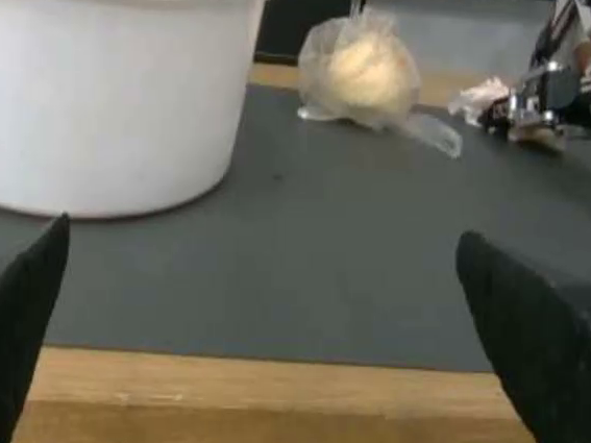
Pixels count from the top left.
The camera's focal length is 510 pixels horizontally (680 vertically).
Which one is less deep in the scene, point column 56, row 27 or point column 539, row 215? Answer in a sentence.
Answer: Comparing point column 56, row 27 and point column 539, row 215, the smaller distance from the camera belongs to point column 56, row 27.
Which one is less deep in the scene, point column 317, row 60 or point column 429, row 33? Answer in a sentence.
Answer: Comparing point column 317, row 60 and point column 429, row 33, the smaller distance from the camera belongs to point column 317, row 60.
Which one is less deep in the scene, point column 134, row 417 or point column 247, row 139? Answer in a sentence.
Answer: Comparing point column 134, row 417 and point column 247, row 139, the smaller distance from the camera belongs to point column 134, row 417.
